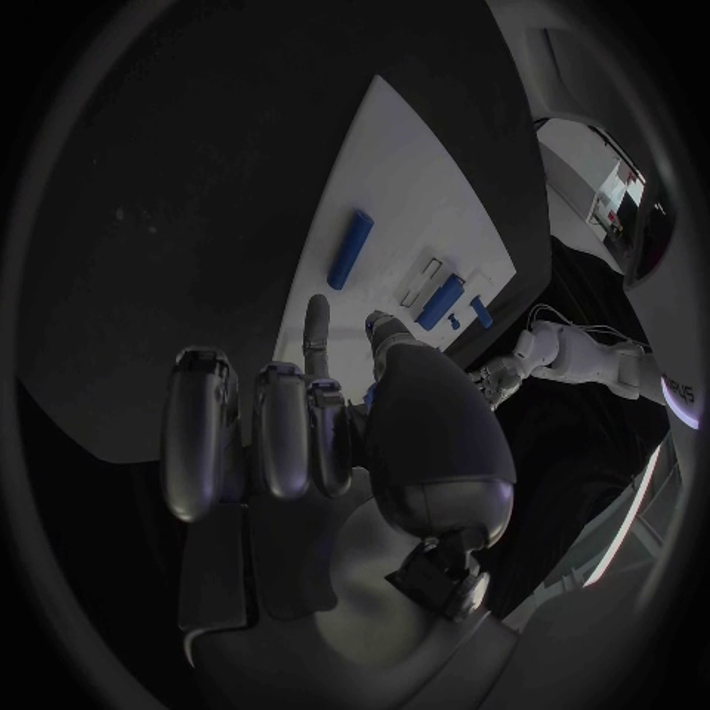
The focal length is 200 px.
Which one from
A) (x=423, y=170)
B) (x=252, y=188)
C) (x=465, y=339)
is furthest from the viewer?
(x=465, y=339)

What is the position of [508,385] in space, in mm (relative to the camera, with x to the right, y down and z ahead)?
(358, 57, 367)

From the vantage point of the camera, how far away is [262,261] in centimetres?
12.6

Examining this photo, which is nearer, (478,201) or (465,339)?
(478,201)

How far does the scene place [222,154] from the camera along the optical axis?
2.83 inches

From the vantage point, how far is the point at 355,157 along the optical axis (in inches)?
3.91

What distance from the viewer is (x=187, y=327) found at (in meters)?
0.134

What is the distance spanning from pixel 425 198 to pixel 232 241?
0.476ft

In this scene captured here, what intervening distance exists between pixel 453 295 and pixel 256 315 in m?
0.196

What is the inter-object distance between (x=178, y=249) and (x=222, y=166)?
0.052m

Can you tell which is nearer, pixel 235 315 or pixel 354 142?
pixel 354 142

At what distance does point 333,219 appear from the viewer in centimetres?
12.4

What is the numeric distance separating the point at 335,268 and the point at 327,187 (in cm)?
4.8

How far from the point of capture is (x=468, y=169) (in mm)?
127

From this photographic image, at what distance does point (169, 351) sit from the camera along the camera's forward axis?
0.140 metres

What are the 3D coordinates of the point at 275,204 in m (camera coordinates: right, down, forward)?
(-0.045, -0.073, 0.104)

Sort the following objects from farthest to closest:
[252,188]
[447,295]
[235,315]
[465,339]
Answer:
[465,339] > [447,295] > [235,315] > [252,188]

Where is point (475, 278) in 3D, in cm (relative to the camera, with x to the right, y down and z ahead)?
(17.8, -8.5, 24.3)

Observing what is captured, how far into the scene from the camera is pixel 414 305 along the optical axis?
21.7 cm

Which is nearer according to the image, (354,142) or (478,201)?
(354,142)

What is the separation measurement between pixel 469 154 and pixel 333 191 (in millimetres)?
121

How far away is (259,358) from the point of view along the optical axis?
202mm

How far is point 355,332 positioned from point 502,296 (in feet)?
1.175
